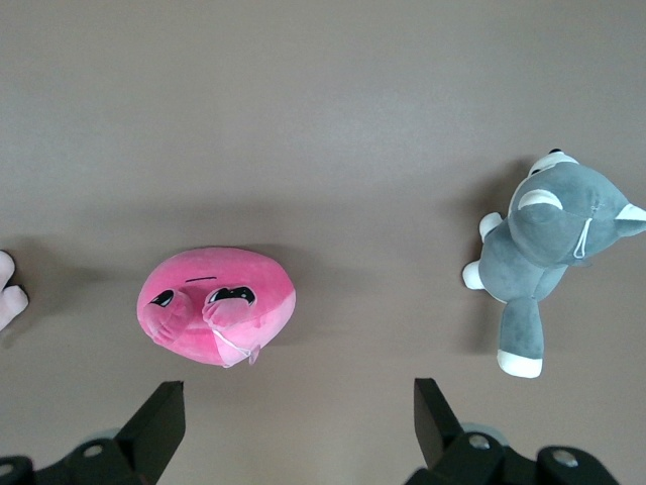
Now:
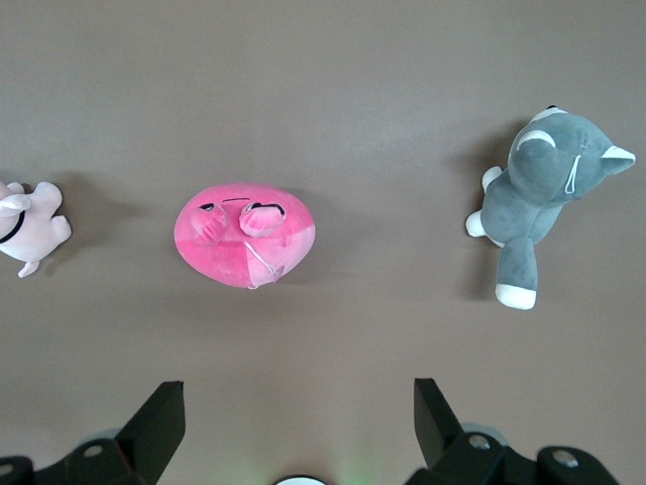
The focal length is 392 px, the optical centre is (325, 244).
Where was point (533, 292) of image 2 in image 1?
[539, 360]
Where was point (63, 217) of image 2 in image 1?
[16, 287]
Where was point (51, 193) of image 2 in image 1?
[2, 263]
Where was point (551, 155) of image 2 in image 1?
[558, 218]
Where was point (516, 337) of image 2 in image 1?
[520, 390]
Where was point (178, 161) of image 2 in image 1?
[140, 219]
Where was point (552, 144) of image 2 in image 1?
[559, 207]
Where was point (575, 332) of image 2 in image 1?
[585, 382]
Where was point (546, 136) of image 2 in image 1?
[552, 198]
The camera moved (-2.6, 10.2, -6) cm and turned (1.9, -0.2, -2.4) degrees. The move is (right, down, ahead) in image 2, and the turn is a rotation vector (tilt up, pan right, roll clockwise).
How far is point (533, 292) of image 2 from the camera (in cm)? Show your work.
Same point in image 1: (539, 360)
Lens distortion: small
With the camera's turn undone = (539, 360) rotated by (-1.9, 0.2, 2.4) degrees = (538, 384)
Parallax in y = 384 − 292 = 92 px
Pixels from centre = 384 − 244 = 140 px
Depth = (focal length × move down − pixels from centre × move ahead) / parallax = (392 × 10.2 − 140 × (-6)) / 92 = (3998.4 − (-840)) / 92 = 4838.4 / 92 = 52.6 cm
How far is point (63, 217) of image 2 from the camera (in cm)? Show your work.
Same point in image 1: (16, 287)
Lens distortion: small
With the camera's turn undone = (16, 287) rotated by (-1.9, 0.2, 2.4) degrees = (15, 287)
Parallax in y = 287 − 217 = 70 px
Pixels from centre = 287 − 244 = 43 px
Depth = (focal length × move down − pixels from centre × move ahead) / parallax = (392 × 10.2 − 43 × (-6)) / 70 = (3998.4 − (-258)) / 70 = 4256.4 / 70 = 60.8 cm
